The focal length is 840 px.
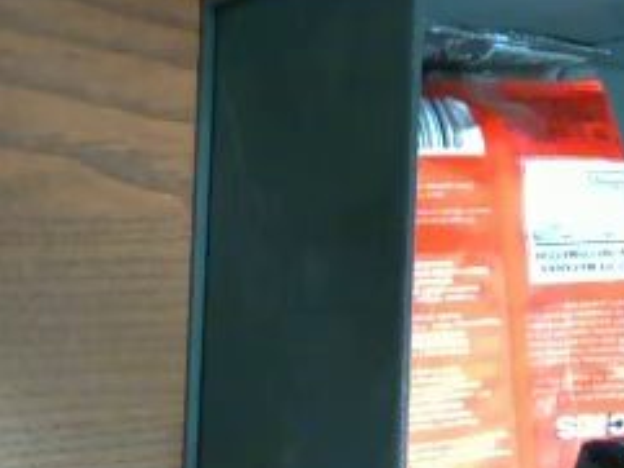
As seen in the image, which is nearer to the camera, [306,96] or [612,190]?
[306,96]

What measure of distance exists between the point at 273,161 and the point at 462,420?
0.248 ft

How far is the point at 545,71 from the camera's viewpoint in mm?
251

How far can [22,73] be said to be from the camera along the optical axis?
0.194m

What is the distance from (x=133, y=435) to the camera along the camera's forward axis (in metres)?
0.218

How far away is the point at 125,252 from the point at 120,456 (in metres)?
0.053

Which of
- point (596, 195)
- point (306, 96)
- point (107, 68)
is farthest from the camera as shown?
point (596, 195)

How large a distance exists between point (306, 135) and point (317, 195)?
0.045 feet

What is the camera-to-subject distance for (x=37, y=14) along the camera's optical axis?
0.195m

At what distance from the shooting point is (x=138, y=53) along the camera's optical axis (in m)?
0.211

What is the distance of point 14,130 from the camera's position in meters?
0.194

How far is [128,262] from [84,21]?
0.062 m

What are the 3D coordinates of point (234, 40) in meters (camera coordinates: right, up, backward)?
(-0.020, 0.050, -0.212)

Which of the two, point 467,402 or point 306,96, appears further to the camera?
point 467,402

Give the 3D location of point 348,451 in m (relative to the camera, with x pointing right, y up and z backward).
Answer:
(0.006, -0.043, -0.172)

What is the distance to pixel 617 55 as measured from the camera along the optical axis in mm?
284

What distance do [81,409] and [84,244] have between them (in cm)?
4.2

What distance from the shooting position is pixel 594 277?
228 millimetres

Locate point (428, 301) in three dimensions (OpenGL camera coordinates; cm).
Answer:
(2.6, -1.5, -20.6)

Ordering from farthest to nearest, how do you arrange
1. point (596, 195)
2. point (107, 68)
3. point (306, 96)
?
1. point (596, 195)
2. point (107, 68)
3. point (306, 96)

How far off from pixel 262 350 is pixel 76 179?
0.062 metres

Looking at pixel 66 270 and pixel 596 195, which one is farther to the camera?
pixel 596 195

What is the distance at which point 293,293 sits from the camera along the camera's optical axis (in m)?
0.188
